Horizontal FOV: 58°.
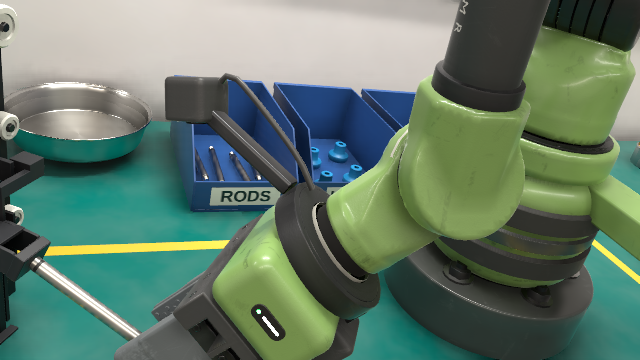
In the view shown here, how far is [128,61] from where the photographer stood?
2.256ft

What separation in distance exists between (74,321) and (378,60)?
0.534 metres

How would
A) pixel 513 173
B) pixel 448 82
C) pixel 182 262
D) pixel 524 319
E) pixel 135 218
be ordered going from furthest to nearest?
pixel 135 218, pixel 182 262, pixel 524 319, pixel 513 173, pixel 448 82

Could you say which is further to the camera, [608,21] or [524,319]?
[524,319]

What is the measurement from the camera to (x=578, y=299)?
475 millimetres

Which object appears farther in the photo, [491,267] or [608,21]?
[491,267]

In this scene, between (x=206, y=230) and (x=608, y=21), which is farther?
(x=206, y=230)

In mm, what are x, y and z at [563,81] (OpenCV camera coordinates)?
(171, -69, 406)

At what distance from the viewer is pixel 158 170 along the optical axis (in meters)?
0.618

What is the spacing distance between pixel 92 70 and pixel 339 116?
12.05 inches

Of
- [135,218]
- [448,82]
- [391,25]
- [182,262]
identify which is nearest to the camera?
[448,82]

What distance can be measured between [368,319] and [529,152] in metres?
0.183

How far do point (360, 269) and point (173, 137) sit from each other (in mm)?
449

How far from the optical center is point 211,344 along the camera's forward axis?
27.6 centimetres

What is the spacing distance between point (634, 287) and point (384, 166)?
1.518 ft

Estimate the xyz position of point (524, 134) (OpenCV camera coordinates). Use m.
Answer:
(0.149, -0.033, 0.423)

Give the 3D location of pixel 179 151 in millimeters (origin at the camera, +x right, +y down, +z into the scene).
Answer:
(-152, -31, 625)

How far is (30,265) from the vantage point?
317mm

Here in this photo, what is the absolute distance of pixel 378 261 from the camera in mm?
262

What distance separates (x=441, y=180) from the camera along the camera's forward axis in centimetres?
23.9

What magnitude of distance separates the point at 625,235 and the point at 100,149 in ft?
1.540

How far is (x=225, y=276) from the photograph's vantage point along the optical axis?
9.82 inches

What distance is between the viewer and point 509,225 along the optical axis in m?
0.429
